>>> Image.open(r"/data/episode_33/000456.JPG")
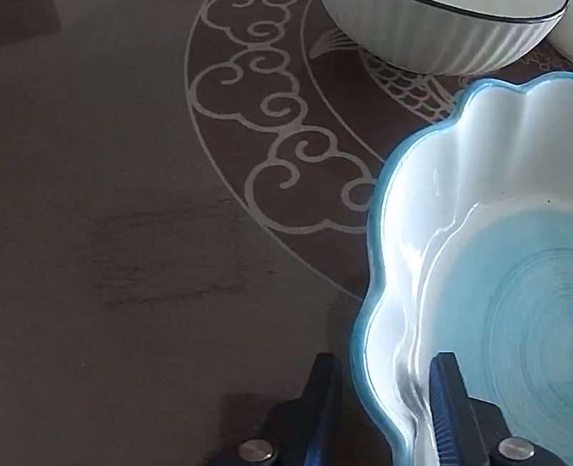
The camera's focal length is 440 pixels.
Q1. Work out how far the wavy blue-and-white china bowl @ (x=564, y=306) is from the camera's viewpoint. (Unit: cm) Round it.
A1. ~13 cm

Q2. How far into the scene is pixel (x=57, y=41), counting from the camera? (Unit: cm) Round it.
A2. ~20 cm

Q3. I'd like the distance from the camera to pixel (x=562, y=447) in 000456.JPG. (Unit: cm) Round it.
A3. ~11 cm

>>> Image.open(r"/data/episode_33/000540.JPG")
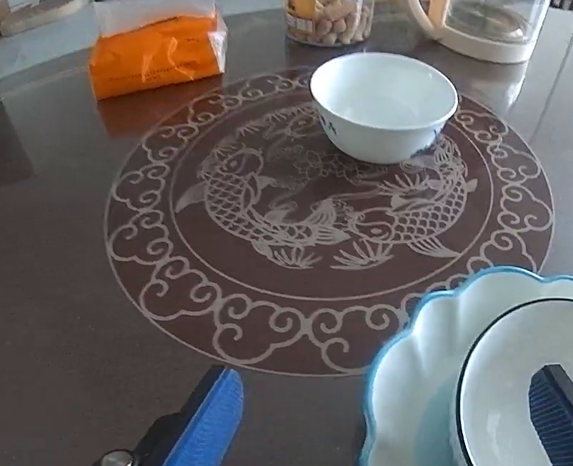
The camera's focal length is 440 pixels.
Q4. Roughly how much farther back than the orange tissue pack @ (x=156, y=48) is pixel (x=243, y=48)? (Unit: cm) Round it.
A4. ~7 cm

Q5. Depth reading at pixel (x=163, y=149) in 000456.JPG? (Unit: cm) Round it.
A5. ~17 cm

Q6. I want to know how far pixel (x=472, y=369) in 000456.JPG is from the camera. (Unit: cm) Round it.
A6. ~12 cm

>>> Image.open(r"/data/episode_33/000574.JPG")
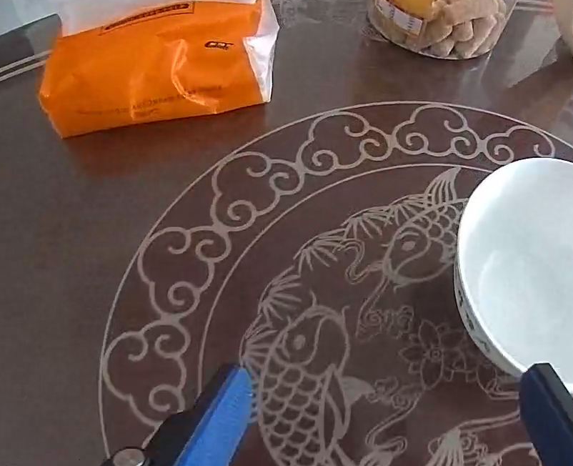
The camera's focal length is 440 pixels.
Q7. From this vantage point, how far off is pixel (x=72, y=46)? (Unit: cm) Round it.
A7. ~23 cm

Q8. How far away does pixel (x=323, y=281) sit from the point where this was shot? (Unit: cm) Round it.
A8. ~22 cm

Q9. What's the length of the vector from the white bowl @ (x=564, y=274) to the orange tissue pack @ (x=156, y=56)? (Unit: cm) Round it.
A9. ~25 cm

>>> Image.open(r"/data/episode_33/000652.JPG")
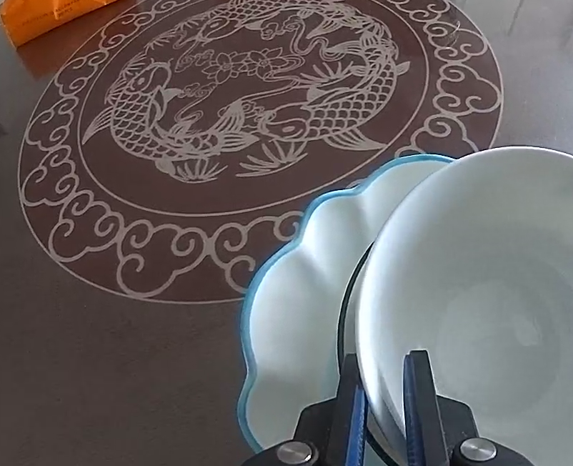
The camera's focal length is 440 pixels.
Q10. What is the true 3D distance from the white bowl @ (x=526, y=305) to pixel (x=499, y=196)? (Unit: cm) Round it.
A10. ~4 cm

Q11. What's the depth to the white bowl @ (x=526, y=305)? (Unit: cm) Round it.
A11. ~14 cm

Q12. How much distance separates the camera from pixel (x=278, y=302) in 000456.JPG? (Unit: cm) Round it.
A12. ~14 cm

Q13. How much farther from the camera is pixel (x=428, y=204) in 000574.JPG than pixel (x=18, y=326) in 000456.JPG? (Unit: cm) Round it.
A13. 10 cm

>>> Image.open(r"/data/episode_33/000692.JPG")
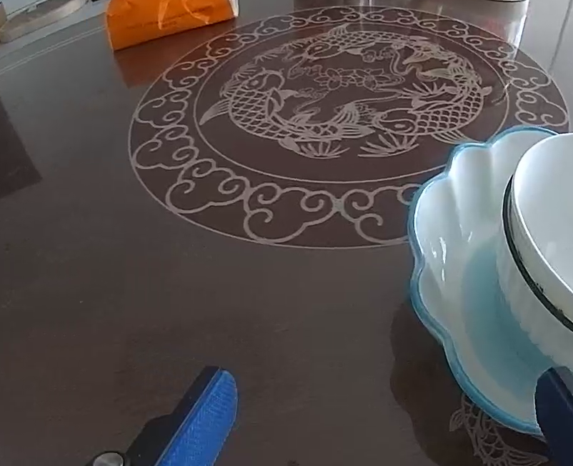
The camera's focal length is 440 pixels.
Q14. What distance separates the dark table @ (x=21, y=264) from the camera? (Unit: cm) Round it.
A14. ~26 cm

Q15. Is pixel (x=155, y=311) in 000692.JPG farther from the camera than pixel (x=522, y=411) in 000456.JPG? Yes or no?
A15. yes

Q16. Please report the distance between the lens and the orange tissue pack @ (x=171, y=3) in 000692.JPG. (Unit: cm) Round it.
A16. ~42 cm

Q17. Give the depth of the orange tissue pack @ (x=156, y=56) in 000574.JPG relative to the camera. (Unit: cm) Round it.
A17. ~23 cm

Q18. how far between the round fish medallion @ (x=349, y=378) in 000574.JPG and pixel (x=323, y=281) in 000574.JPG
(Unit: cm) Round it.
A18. ~5 cm

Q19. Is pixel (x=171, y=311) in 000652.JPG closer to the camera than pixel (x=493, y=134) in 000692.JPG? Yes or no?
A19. yes

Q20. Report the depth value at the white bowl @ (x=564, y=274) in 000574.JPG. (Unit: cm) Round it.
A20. ~19 cm

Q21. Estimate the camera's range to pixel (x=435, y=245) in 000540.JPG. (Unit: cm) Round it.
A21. ~29 cm

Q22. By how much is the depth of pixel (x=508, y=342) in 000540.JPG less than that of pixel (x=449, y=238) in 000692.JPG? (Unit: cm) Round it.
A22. 3 cm

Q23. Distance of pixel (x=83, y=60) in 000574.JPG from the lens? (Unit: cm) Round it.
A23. ~23 cm

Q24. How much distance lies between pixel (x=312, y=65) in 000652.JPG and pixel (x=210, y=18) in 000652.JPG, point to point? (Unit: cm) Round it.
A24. ~11 cm

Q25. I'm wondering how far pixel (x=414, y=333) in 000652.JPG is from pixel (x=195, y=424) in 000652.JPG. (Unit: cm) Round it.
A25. ~12 cm

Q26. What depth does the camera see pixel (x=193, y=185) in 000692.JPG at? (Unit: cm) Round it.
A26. ~28 cm

